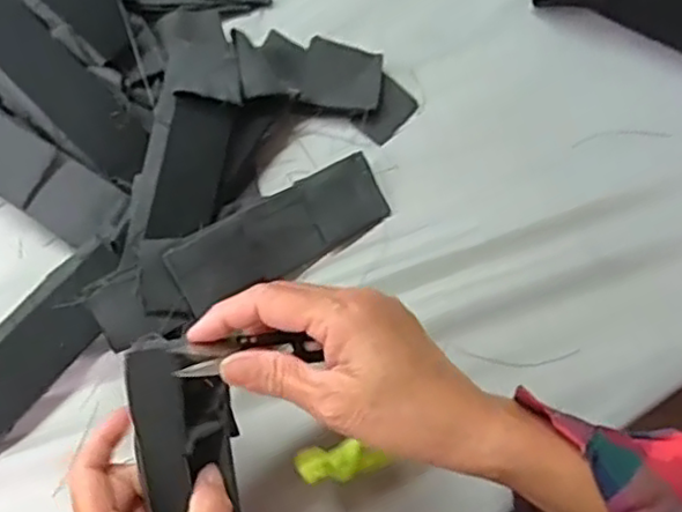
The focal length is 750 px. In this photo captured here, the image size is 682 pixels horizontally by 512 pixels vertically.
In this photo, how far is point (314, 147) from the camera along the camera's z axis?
1.703ft

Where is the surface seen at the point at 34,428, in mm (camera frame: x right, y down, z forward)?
(-186, 104, 436)

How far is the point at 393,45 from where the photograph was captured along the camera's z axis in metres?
0.554

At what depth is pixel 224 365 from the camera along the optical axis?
1.102 ft

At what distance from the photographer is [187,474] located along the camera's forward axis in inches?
13.47

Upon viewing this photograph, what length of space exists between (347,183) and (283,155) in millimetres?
55

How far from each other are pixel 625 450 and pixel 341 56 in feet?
1.054

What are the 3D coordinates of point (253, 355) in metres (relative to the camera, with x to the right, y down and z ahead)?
(-0.040, 0.046, 0.338)

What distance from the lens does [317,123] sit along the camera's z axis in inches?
20.52

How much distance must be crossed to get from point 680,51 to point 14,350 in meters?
0.485

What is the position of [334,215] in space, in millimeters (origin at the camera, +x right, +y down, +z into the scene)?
(-5, -25, 484)

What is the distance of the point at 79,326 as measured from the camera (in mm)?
441

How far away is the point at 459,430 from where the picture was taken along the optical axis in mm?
317

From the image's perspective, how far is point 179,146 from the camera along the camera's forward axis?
46.7cm

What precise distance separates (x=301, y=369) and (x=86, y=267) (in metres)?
0.179

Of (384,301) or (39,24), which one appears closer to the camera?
(384,301)

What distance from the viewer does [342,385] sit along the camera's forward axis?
31.9 centimetres

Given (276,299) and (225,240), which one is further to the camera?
(225,240)

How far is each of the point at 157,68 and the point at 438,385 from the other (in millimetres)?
304

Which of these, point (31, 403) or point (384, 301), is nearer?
point (384, 301)

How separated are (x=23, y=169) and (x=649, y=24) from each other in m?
0.430
